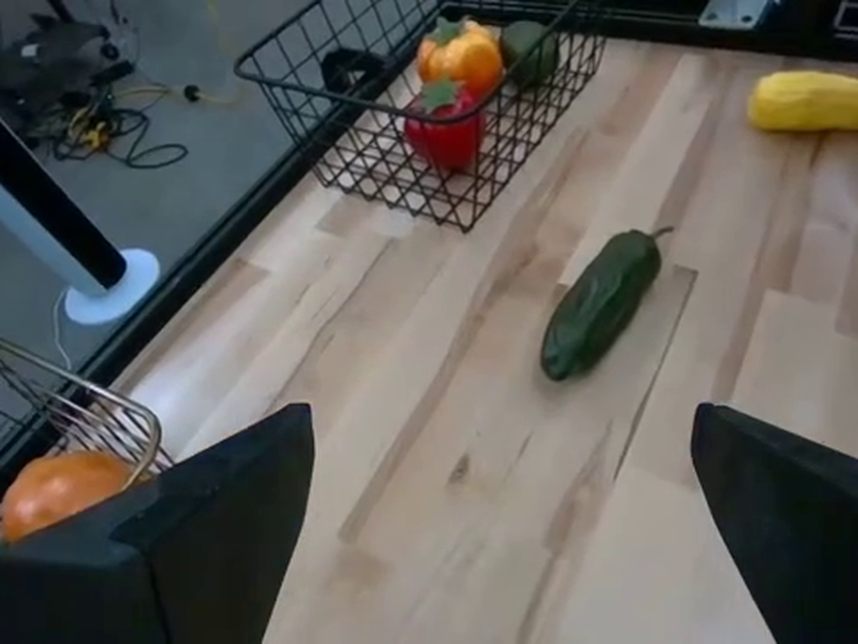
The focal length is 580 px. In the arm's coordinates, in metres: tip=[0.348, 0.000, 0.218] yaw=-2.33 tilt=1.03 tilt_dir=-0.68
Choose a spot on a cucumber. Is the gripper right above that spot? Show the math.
Cucumber: pixel (602, 304)
Going straight down, the gripper lands: below the picture
Gap right in the picture ~ 0.057 m
Gap up in the picture ~ 0.185 m
Picture right, in the arm's axes = (cos(yaw), sin(yaw)) = (cos(-2.33), sin(-2.33)) = (-0.688, -0.725)
Picture up, in the arm's axes = (-sin(yaw), cos(yaw)) = (0.725, -0.688)
Move = gap right * picture right + gap up * picture up = 0.057 * (-0.688, -0.725) + 0.185 * (0.725, -0.688) = (0.095, -0.169) m
Goal = tip + move = (0.348, 0.000) + (0.095, -0.169) = (0.443, -0.169) m
Length of the move = sqrt(0.095**2 + (-0.169)**2) = 0.194 m
Lined up (within 0.02 m)? 0.194 >= 0.02, so no
